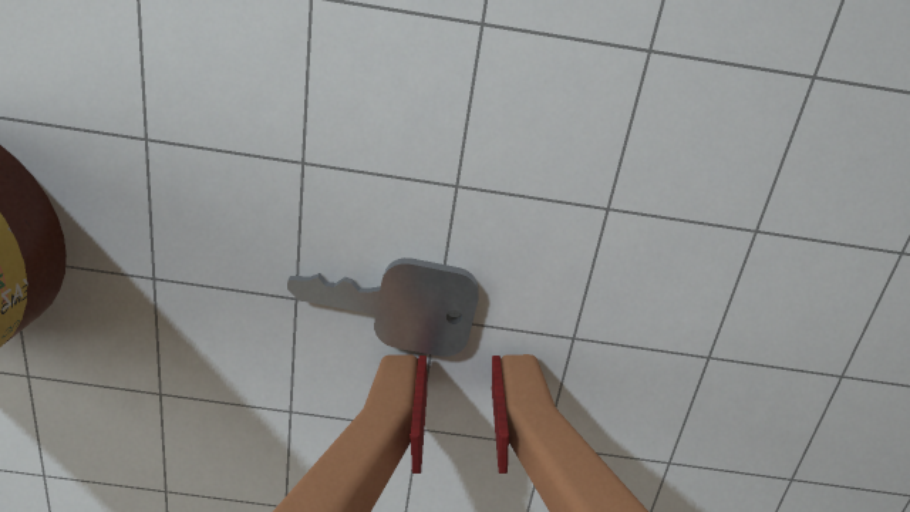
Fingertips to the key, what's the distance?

Around 2.4 centimetres

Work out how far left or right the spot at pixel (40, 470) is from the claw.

12.3 centimetres to the left

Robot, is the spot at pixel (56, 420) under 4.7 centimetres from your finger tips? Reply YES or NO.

NO

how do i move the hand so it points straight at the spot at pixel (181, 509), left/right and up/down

8.4 centimetres to the left, then 5.3 centimetres down

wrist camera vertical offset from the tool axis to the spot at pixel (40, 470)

3.8 centimetres down

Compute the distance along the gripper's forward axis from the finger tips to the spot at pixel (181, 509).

Around 0.5 centimetres

